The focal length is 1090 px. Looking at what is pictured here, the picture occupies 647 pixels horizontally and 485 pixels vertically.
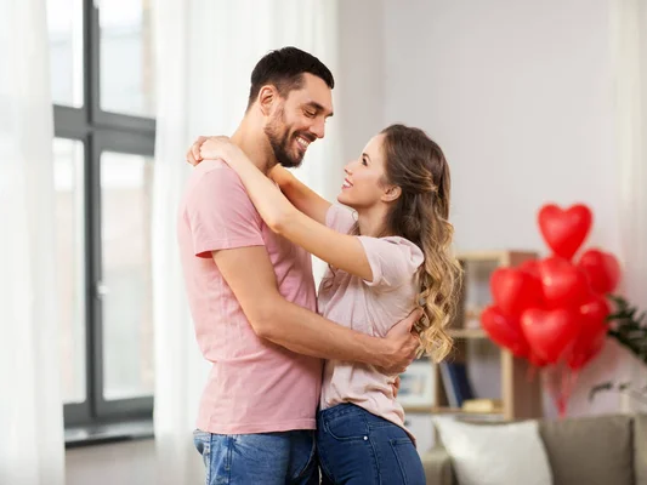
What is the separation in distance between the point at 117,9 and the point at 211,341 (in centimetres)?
267

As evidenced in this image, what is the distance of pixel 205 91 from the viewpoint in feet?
15.0

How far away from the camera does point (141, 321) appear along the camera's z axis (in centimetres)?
466

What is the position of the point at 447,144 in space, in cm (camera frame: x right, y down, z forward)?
(68, -54, 598)

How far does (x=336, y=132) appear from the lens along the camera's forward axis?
545 cm

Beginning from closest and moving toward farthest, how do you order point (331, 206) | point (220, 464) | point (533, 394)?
point (220, 464) < point (331, 206) < point (533, 394)

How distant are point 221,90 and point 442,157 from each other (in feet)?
7.90

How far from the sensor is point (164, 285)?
4323 millimetres

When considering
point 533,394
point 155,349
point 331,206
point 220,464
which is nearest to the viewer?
point 220,464

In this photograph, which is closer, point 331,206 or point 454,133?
point 331,206

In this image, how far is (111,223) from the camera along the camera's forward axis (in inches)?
180

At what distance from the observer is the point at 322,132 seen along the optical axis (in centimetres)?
249

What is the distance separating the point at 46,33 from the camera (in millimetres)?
3767

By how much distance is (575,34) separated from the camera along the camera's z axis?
18.3 ft

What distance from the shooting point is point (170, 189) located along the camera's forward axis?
14.3 feet

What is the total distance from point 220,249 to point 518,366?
3458 millimetres

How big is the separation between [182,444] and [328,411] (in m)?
2.20

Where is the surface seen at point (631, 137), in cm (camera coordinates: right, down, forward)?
(149, -51, 527)

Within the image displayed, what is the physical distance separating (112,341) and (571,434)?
2.02 m

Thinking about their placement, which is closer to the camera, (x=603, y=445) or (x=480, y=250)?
(x=603, y=445)

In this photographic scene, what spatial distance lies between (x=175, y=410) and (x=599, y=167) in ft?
8.24

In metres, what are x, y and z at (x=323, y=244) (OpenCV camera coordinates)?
(0.00, 0.00, 2.21)

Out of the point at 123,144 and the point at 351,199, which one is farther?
the point at 123,144
